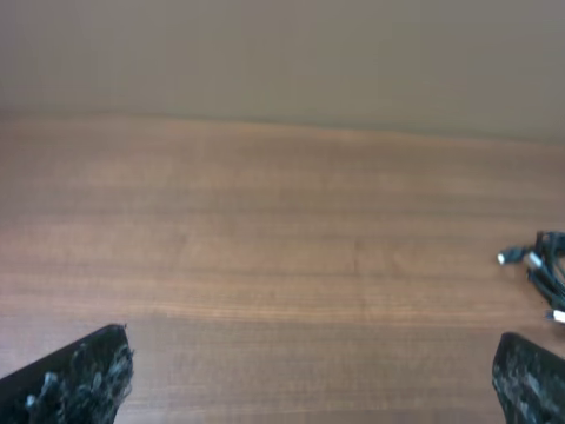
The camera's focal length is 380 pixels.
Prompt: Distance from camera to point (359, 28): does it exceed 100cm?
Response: no

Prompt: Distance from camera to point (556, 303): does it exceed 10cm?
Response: yes

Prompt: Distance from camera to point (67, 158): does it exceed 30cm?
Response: yes

